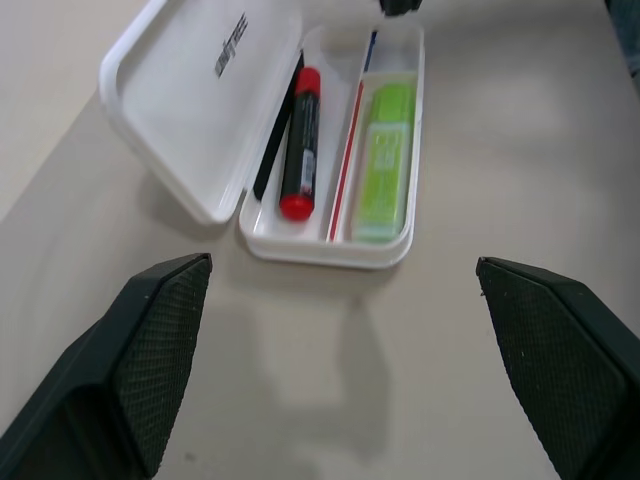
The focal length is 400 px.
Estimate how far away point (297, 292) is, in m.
0.19
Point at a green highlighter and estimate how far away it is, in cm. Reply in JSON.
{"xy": [381, 207], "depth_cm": 19.7}
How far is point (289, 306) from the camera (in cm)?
18.9
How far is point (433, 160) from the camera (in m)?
0.23
